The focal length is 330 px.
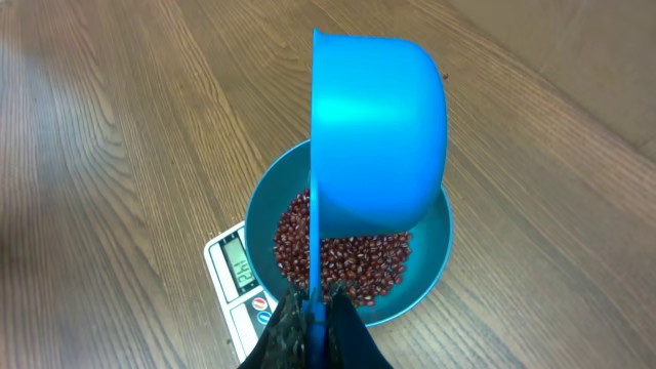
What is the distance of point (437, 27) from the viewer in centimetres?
50.2

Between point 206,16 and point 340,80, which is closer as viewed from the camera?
point 340,80

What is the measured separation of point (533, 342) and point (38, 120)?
71.8 cm

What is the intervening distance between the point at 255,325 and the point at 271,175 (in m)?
0.147

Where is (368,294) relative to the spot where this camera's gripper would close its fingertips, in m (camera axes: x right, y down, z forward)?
(0.039, 0.064, 0.199)

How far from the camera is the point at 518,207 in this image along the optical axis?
36.0cm

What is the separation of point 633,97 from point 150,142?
59.0 cm

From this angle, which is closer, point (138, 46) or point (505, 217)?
point (505, 217)

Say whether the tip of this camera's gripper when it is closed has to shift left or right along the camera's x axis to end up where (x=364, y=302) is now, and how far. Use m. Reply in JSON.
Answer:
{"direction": "right", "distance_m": 0.035}

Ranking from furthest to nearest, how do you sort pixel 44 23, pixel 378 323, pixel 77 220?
pixel 44 23, pixel 77 220, pixel 378 323

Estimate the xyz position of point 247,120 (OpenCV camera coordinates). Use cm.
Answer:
(-10.8, -8.7, 46.2)

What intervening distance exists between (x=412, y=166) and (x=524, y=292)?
0.982 ft

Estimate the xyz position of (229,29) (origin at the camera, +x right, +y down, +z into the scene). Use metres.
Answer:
(-0.162, -0.259, 0.558)

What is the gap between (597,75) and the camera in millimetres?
378

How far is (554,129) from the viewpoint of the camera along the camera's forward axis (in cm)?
39.8

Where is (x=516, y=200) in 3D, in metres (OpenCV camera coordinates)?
(0.210, 0.019, 0.364)

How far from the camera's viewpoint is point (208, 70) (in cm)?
51.9

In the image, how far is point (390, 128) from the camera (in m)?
0.096

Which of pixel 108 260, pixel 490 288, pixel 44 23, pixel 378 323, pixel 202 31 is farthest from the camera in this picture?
pixel 44 23

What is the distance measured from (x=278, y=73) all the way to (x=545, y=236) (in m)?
0.402

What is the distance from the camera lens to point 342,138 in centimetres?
9.6

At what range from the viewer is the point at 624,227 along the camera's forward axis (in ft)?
1.106

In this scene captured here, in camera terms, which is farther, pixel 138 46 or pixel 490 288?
pixel 138 46

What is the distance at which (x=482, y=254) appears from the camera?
342 mm

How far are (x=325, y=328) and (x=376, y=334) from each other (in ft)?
0.908

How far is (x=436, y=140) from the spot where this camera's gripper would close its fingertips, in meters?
0.058

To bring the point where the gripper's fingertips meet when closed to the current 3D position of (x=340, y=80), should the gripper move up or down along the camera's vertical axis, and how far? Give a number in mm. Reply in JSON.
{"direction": "up", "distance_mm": 65}
